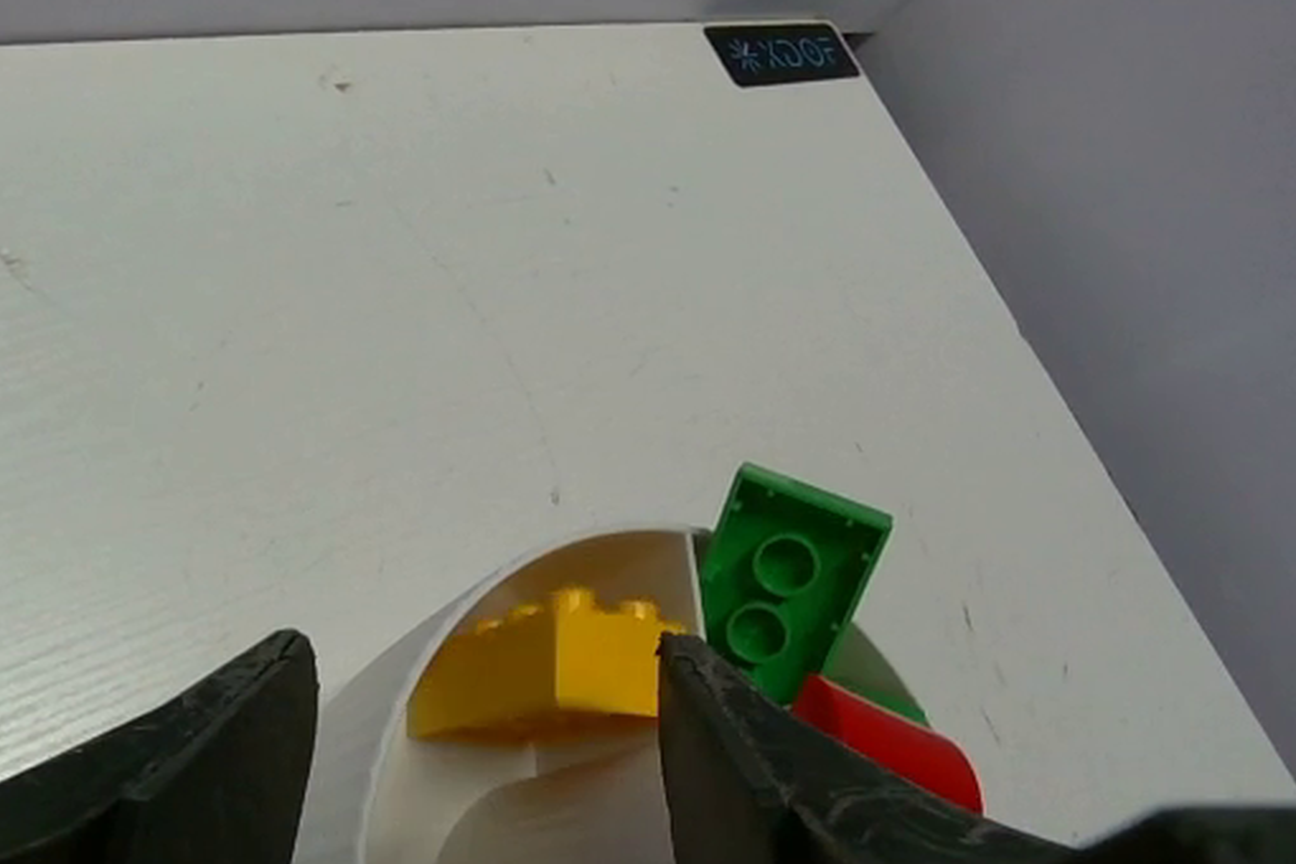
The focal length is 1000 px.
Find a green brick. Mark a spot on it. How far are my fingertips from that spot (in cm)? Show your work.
Where the fingertips would meet: at (483, 655), depth ≈ 14.9 cm
Green brick: at (789, 560), depth ≈ 19.9 cm
Ahead = object depth − fingertip depth = 19.9 − 14.9 = 5.0 cm
Right of the fingertips ≈ 5.9 cm
Down from the fingertips ≈ -1.3 cm
Distance = √(ahead² + right² + down²) = √(5.0² + 5.9² + (-1.3)²) = 7.8 cm
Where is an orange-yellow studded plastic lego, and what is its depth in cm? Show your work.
Location: (565, 659)
Edge pixels: (536, 605), (551, 718)
Span in the image = √((551 − 536)² + (718 − 605)²) = 114 px
Physical span ≈ 2.1 cm
Distance = focal length × physical span ÷ span in the image = 1000 × 2.1 ÷ 114 = 18.4 cm
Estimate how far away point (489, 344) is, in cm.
32.5
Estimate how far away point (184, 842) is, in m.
0.093
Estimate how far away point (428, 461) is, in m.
0.297
